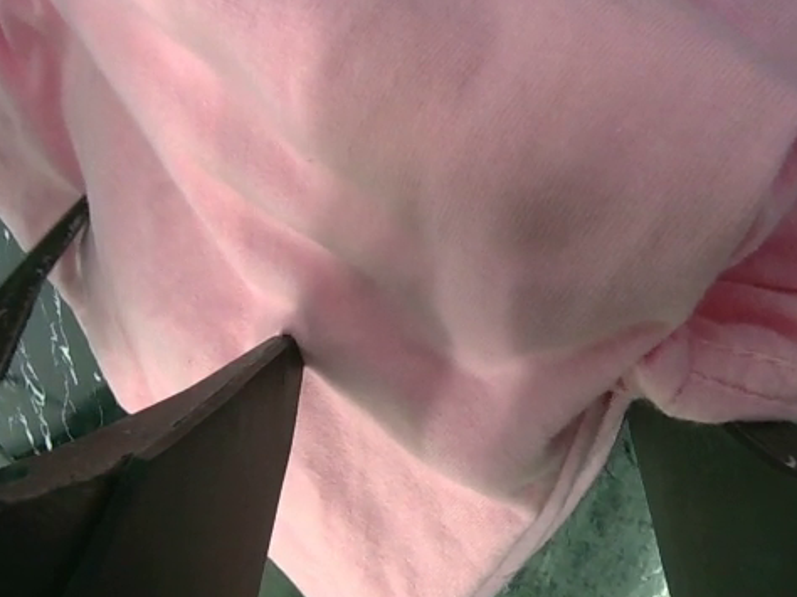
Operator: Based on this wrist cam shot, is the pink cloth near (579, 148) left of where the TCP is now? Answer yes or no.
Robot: no
